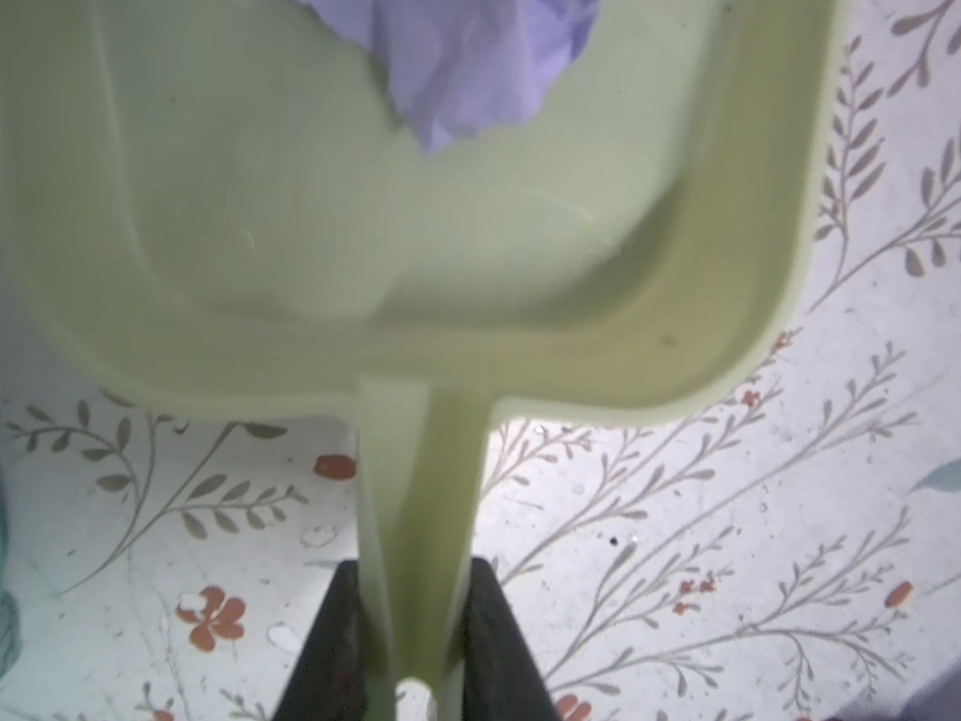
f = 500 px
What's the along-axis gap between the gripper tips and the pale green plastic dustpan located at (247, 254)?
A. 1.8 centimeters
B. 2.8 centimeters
B
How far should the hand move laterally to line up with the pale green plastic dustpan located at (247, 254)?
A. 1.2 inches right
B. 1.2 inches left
B
